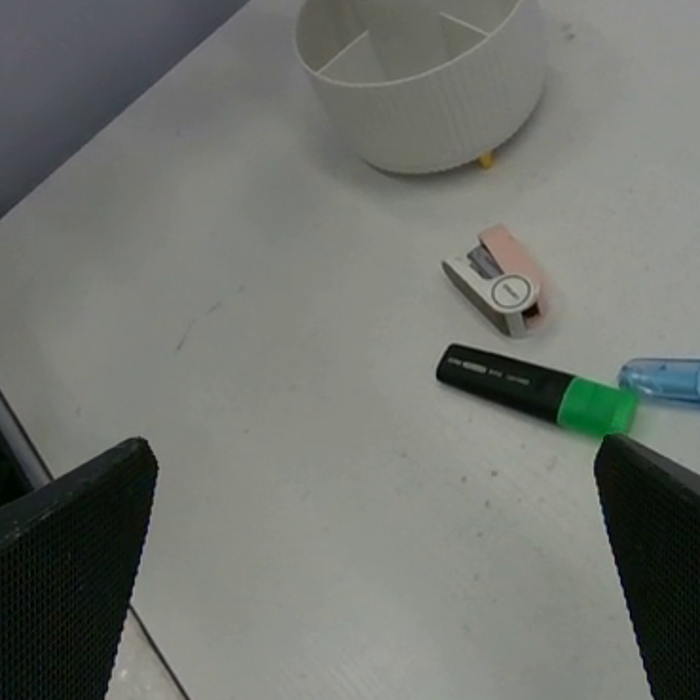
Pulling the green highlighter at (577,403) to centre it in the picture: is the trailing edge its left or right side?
Right
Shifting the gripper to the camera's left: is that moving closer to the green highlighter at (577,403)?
No
